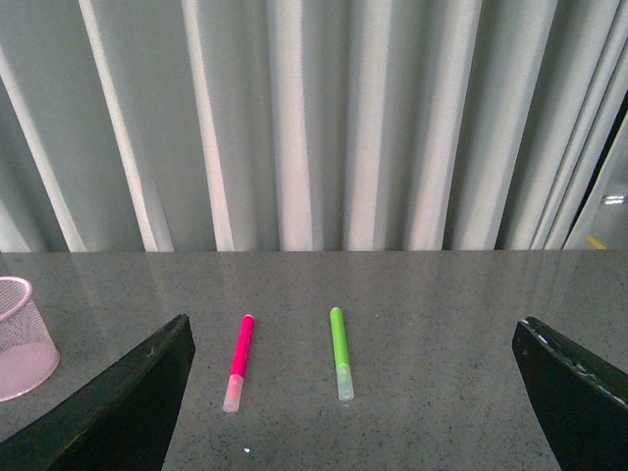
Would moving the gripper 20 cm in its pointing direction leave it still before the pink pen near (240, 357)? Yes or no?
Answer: yes
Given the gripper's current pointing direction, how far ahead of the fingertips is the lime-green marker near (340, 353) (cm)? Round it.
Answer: 24 cm
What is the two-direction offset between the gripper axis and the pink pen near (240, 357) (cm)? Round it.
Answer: left by 9 cm / down by 27 cm
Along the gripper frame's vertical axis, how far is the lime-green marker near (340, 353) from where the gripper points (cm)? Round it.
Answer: down by 26 cm
